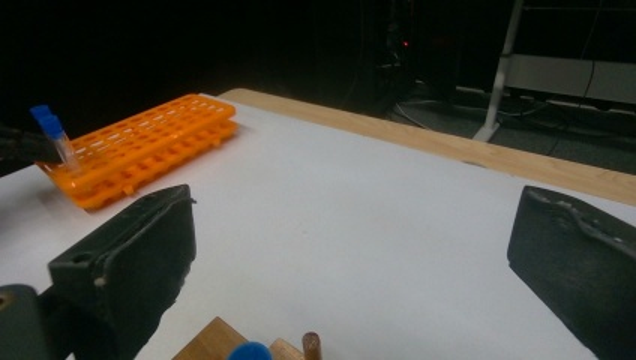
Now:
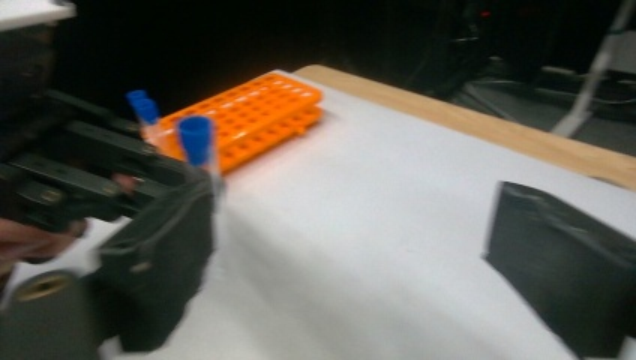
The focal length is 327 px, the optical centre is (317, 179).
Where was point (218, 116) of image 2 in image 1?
[134, 133]
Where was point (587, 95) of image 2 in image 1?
[493, 109]
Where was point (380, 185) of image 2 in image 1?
[286, 182]
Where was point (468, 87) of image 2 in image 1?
[398, 108]
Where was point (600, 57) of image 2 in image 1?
[498, 77]
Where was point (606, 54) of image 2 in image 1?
[502, 74]
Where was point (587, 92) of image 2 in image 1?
[493, 106]
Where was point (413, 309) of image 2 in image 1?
[303, 278]
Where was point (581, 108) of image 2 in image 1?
[491, 121]
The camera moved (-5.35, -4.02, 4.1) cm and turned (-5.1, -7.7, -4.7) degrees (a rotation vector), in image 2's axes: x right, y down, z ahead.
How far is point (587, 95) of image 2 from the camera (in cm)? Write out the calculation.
Same point in image 1: (493, 109)
Lens distortion: small
With the camera's turn undone = (493, 109) rotated by (5.1, 7.7, 4.7) degrees = (567, 88)
Disparity in x = 567 - 587 = -20 px
Pixels from centre = 567 - 317 = 250 px
Depth = (focal length · move right - pixels from centre · move ahead) / disparity = (327 · (-5.35) - 250 · 4.1) / (-20) = (-1749.45 - 1025) / (-20) = -2774.45 / (-20) = 138.7 cm
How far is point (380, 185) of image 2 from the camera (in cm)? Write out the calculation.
Same point in image 1: (286, 182)
Lens distortion: small
With the camera's turn undone = (286, 182) rotated by (5.1, 7.7, 4.7) degrees = (331, 152)
Disparity in x = 331 - 380 = -49 px
Pixels from centre = 331 - 317 = 14 px
Depth = (focal length · move right - pixels from centre · move ahead) / disparity = (327 · (-5.35) - 14 · 4.1) / (-49) = (-1749.45 - 57.4) / (-49) = -1806.85 / (-49) = 36.9 cm
